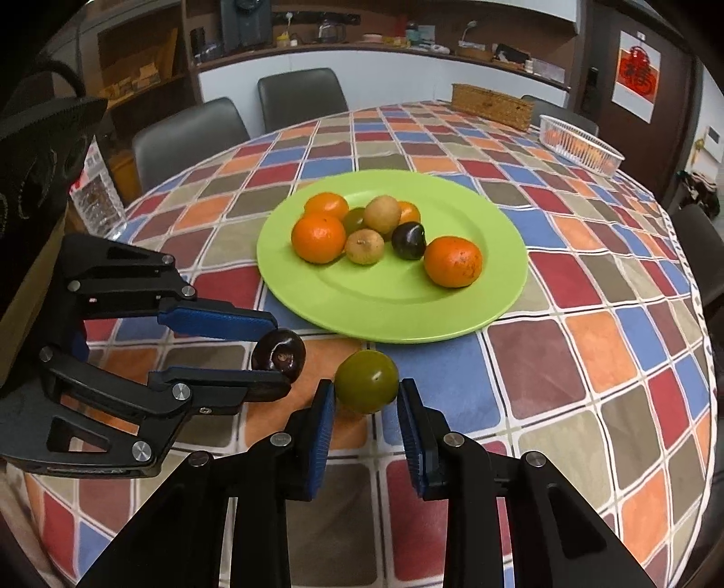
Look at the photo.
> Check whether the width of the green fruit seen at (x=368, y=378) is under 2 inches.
Yes
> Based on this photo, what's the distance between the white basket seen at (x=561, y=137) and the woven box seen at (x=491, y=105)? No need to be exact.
10 inches
